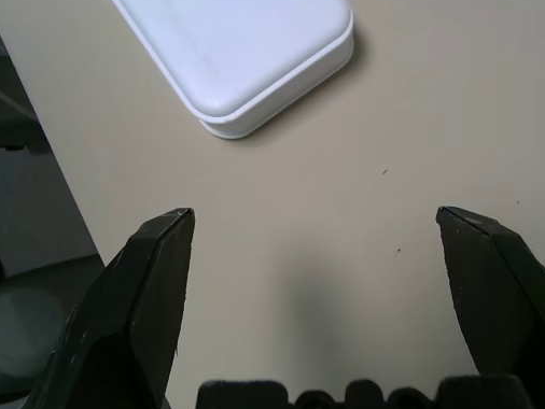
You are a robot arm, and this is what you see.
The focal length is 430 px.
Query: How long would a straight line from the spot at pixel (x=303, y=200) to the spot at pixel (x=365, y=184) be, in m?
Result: 0.029
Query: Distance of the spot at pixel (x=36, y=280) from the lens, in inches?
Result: 14.0
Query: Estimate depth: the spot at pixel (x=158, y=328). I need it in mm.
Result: 91
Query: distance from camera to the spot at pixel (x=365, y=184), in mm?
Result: 188
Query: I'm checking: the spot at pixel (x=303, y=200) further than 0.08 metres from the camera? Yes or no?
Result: Yes.
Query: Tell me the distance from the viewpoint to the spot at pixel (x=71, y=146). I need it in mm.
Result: 212
